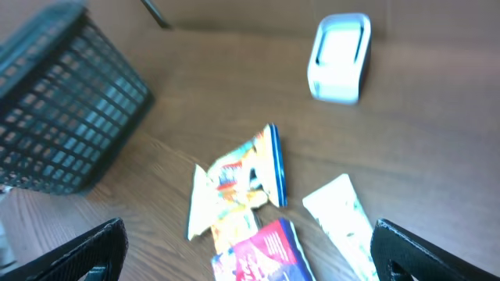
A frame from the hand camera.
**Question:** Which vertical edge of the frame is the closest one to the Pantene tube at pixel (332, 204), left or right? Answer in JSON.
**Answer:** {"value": "right"}

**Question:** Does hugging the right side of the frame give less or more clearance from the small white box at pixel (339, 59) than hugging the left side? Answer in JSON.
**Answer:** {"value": "less"}

